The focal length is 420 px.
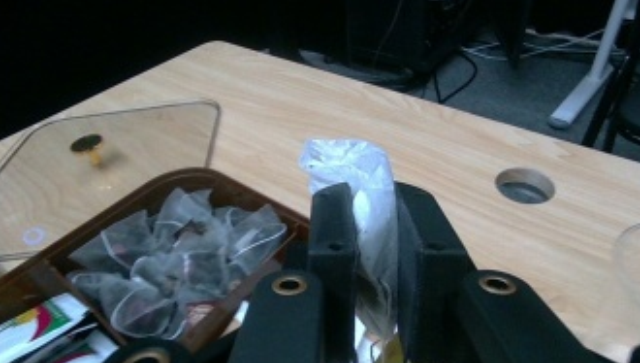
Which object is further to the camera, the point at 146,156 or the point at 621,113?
the point at 621,113

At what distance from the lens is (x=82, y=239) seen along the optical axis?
293mm

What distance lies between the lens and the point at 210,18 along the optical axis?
1.350 metres

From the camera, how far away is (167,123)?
52.5 cm

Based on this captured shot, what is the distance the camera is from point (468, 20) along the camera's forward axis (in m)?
1.861

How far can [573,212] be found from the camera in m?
0.339

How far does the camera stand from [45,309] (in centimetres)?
27.2

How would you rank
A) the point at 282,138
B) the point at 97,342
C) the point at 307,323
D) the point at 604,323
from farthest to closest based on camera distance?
the point at 282,138 → the point at 97,342 → the point at 604,323 → the point at 307,323

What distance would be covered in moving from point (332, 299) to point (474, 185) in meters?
0.330

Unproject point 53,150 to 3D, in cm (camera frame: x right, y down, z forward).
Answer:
(-31.8, -3.7, 50.6)

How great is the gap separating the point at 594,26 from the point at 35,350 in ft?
7.081

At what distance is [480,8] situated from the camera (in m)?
1.897

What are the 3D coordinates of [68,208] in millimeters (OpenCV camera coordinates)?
(-250, 27, 419)

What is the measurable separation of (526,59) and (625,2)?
1.372 feet

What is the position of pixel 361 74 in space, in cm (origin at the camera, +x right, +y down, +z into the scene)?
(16.4, -41.6, 166.8)

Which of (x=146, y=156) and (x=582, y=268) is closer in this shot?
(x=582, y=268)

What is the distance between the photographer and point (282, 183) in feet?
1.345

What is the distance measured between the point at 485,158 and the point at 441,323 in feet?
1.174

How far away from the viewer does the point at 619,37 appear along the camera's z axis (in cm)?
162.7

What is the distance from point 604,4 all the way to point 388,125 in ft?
5.831

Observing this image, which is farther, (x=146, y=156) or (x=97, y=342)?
(x=146, y=156)

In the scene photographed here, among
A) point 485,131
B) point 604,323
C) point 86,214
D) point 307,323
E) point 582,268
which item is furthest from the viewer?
point 485,131

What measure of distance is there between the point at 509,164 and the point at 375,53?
1.300 m
